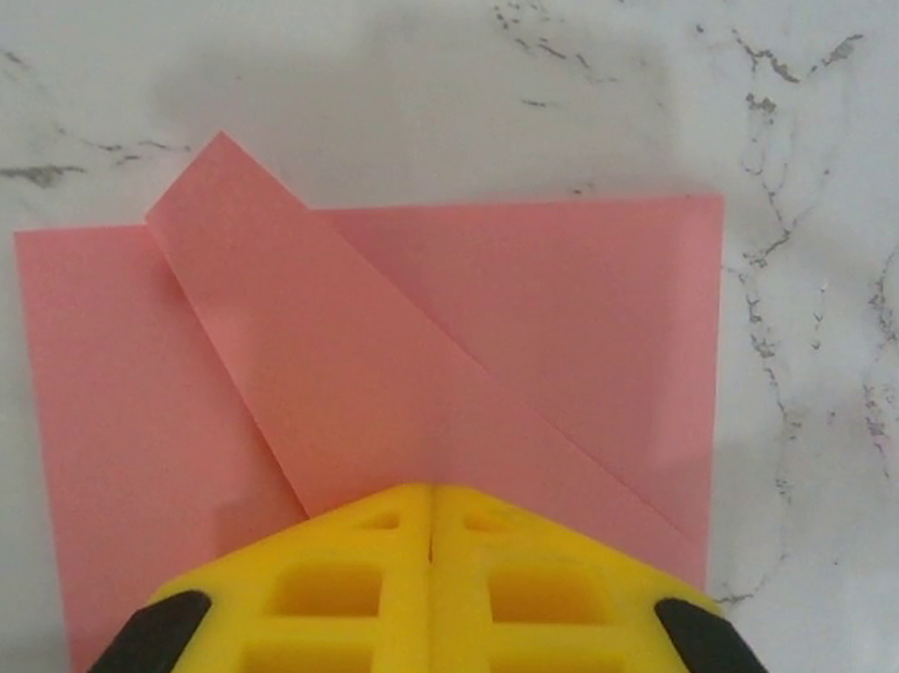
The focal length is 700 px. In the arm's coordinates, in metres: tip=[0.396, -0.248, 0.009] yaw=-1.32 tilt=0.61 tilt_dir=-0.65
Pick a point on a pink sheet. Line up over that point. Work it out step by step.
Pink sheet: at (519, 352)
Going straight down, the gripper lands at: (431, 522)
Offset right in the picture ~ 0.013 m
Offset up in the picture ~ 0.022 m
Picture right, in the arm's axes = (cos(yaw), sin(yaw)) = (cos(-1.32), sin(-1.32)) = (0.248, -0.969)
Picture up, in the arm's axes = (-sin(yaw), cos(yaw)) = (0.969, 0.248)
Move = offset right * picture right + offset up * picture up = 0.013 * (0.248, -0.969) + 0.022 * (0.969, 0.248) = (0.025, -0.007) m
Goal = tip + move = (0.396, -0.248) + (0.025, -0.007) = (0.421, -0.255) m
Distance to move = sqrt(0.025**2 + (-0.007)**2) = 0.026 m
Lined up before moving (within 0.02 m)? 0.026 >= 0.02, so no
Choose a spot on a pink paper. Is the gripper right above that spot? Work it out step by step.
Pink paper: at (365, 398)
Going straight down, the gripper lands at: (431, 522)
Offset right in the picture ~ -0.011 m
Offset up in the picture ~ 0.019 m
Picture right, in the arm's axes = (cos(yaw), sin(yaw)) = (cos(-1.32), sin(-1.32)) = (0.248, -0.969)
Picture up, in the arm's axes = (-sin(yaw), cos(yaw)) = (0.969, 0.248)
Move = offset right * picture right + offset up * picture up = -0.011 * (0.248, -0.969) + 0.019 * (0.969, 0.248) = (0.016, 0.015) m
Goal = tip + move = (0.396, -0.248) + (0.016, 0.015) = (0.412, -0.233) m
Distance to move = sqrt(0.016**2 + 0.015**2) = 0.022 m
Lined up (within 0.02 m)? 0.022 >= 0.02, so no
